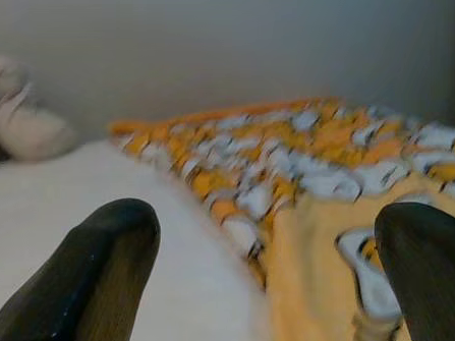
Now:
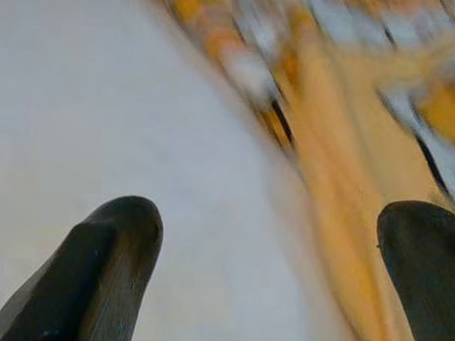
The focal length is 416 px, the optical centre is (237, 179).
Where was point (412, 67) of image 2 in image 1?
[370, 213]
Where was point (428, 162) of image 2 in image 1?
[356, 287]
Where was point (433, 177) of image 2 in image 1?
[356, 298]
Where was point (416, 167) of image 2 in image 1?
[345, 291]
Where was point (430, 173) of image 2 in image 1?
[355, 295]
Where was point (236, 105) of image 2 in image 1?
[234, 259]
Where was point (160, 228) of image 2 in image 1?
on the gripper
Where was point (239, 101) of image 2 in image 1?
[236, 255]
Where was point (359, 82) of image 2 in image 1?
[318, 232]
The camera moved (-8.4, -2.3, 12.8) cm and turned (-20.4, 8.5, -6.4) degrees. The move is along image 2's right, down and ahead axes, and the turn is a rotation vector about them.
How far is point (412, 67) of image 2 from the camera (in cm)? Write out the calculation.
Same point in image 1: (370, 213)
Lens distortion: small
Without the rotation = (370, 213) rotated by (20.4, -8.5, 6.4) degrees = (311, 75)
Shift in x = 311 - 412 = -101 px
Pixels from centre = 311 - 237 = 74 px
Depth = (focal length * move right - pixels from centre * move ahead) / shift = (416 * (-8.4) - 74 * 12.8) / (-101) = (-3494.4 - 947.2) / (-101) = -4441.6 / (-101) = 44.0 cm
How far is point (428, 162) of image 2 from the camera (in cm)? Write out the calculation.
Same point in image 1: (356, 287)
Lens distortion: small
Without the rotation = (356, 287) rotated by (20.4, -8.5, 6.4) degrees = (285, 144)
Shift in x = 285 - 428 = -143 px
Pixels from centre = 285 - 237 = 48 px
Depth = (focal length * move right - pixels from centre * move ahead) / shift = (416 * (-8.4) - 48 * 12.8) / (-143) = (-3494.4 - 614.4) / (-143) = -4108.8 / (-143) = 28.7 cm
